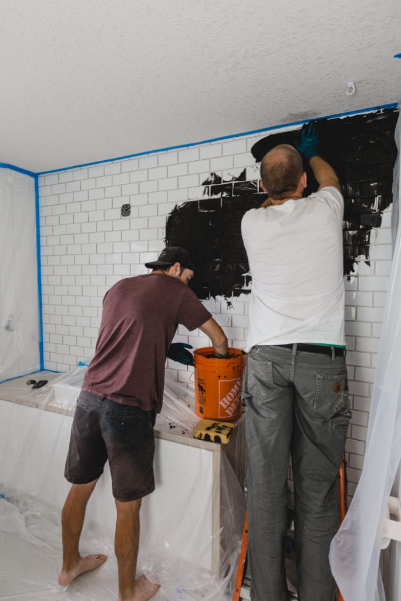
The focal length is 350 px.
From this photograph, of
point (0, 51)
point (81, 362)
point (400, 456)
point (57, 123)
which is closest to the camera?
point (400, 456)

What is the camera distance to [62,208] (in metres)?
3.21

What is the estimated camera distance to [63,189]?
3191 millimetres

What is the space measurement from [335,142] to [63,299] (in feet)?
8.47

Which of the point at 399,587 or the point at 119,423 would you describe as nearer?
the point at 399,587

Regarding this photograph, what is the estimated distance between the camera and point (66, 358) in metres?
3.28

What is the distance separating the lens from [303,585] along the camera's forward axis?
157cm

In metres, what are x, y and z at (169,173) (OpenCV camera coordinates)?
(-0.23, -0.96, 2.65)

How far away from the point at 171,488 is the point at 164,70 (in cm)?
222

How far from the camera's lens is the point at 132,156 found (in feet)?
9.21

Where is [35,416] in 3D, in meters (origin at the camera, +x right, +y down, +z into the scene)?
(-1.21, 0.85, 2.57)

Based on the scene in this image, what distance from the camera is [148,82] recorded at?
176 centimetres

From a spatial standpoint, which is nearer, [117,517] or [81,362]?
[117,517]

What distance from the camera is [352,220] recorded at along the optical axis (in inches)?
81.9

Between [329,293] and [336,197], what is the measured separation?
1.52 ft

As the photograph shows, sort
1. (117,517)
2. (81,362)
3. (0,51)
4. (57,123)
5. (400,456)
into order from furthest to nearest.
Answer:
(81,362), (57,123), (117,517), (0,51), (400,456)

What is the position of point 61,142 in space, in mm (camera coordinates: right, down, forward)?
(-1016, -1156, 2564)

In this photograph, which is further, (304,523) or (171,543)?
(171,543)

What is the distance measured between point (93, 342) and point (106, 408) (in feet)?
4.56

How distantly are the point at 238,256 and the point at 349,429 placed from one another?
1.31m

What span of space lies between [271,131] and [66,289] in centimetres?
221

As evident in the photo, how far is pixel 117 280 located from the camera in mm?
2967

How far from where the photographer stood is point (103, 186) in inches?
117
